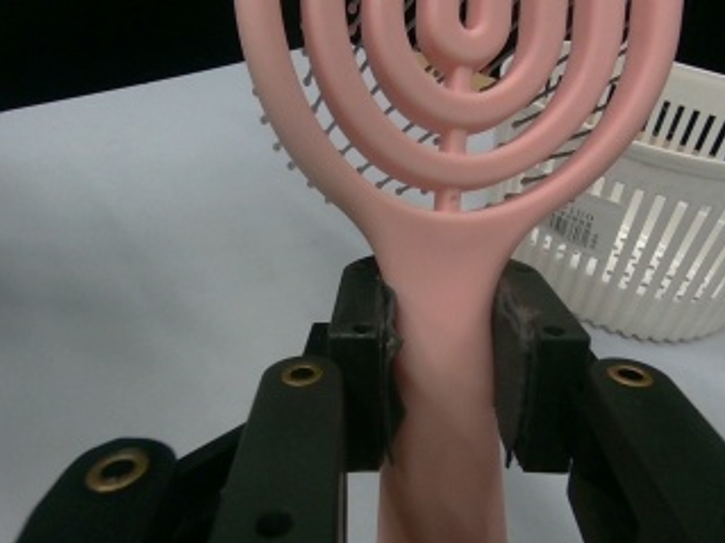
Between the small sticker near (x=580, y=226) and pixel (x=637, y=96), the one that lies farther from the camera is the small sticker near (x=580, y=226).
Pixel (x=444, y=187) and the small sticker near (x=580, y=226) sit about 0.161 m from each other.
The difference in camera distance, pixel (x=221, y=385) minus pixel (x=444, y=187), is 0.146 m.
